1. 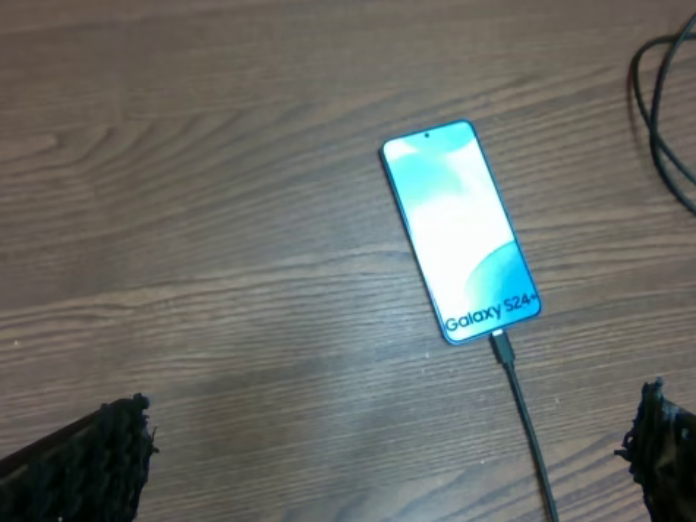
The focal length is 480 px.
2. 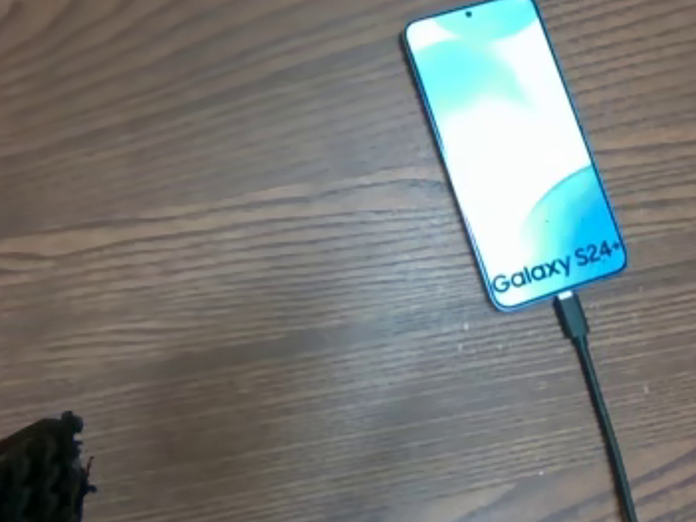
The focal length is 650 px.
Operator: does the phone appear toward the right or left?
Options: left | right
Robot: right
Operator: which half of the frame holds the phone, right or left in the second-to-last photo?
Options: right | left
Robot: right
